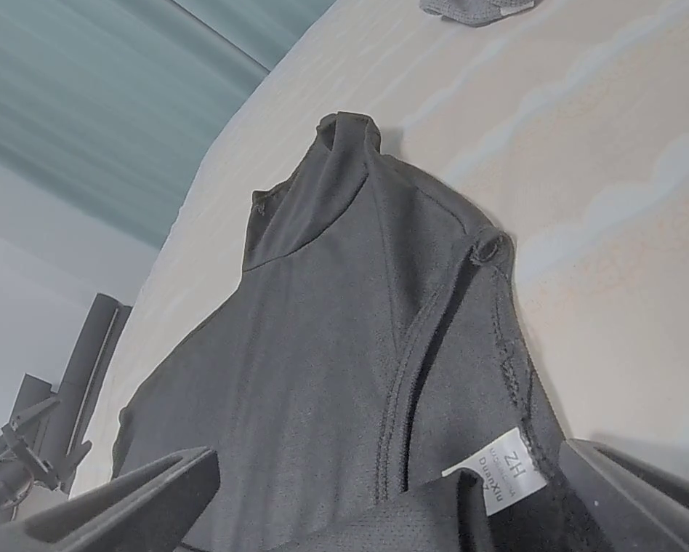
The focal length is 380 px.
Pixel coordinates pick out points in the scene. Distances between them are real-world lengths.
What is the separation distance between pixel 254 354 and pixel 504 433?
193 mm

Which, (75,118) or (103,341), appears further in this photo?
(103,341)

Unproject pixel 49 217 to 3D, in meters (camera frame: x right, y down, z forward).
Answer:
(-1.859, -0.349, 2.031)

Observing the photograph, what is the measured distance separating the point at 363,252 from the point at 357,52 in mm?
365

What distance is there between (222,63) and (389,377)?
1.637 metres

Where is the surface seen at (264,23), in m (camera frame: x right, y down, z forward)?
(-0.315, -0.937, 1.244)

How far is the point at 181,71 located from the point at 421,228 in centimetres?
169.5

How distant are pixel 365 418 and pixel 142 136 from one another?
80.11 inches

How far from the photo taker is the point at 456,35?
0.258 m

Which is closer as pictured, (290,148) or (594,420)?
(594,420)

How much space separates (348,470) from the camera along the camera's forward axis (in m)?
0.149

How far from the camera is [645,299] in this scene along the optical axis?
0.091 meters

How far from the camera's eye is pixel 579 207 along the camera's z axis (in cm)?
12.2

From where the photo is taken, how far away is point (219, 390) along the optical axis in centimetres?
28.5

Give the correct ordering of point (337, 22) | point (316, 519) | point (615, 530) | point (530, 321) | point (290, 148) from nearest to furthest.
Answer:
point (615, 530) < point (530, 321) < point (316, 519) < point (290, 148) < point (337, 22)

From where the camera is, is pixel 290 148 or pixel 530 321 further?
pixel 290 148

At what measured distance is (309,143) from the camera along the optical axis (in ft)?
1.331

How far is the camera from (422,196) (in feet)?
0.603

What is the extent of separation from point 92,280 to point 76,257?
0.566 feet

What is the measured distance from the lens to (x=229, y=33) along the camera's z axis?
50.47 inches

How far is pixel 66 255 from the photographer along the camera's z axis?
6.780 ft

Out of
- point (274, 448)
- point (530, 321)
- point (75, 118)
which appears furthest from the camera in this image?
point (75, 118)

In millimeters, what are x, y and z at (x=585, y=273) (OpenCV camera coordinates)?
(80, 0, 111)
